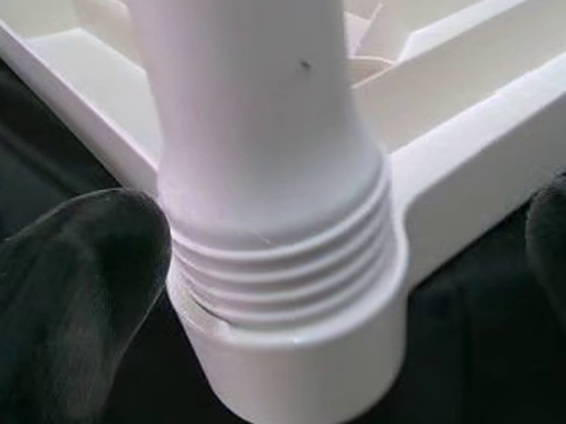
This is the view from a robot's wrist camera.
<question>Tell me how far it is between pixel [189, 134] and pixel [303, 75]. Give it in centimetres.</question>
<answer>2.2 centimeters</answer>
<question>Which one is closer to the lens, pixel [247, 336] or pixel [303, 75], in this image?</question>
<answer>pixel [303, 75]</answer>
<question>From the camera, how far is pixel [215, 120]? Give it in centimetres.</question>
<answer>10.2 centimeters</answer>
